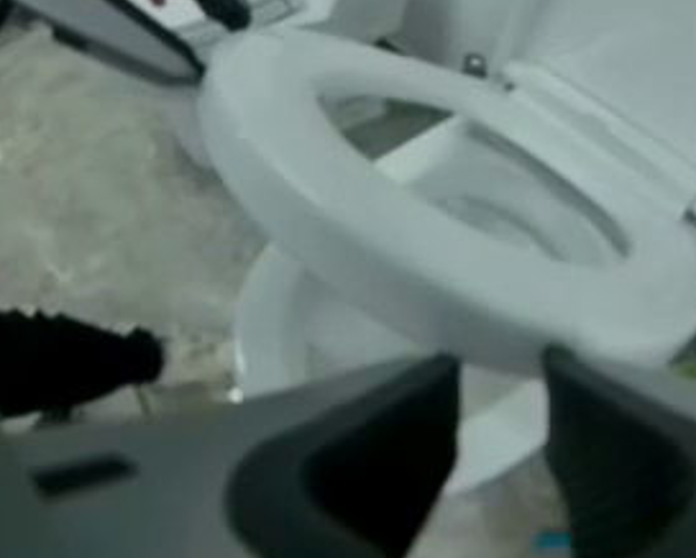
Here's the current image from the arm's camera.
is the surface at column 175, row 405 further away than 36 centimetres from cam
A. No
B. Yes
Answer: B.
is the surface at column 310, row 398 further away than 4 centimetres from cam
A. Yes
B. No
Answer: A.
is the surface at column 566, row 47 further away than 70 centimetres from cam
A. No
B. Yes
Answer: A.
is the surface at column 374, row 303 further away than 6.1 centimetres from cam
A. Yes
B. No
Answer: A.
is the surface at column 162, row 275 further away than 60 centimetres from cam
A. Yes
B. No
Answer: A.
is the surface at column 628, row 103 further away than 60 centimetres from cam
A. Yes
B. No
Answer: B.
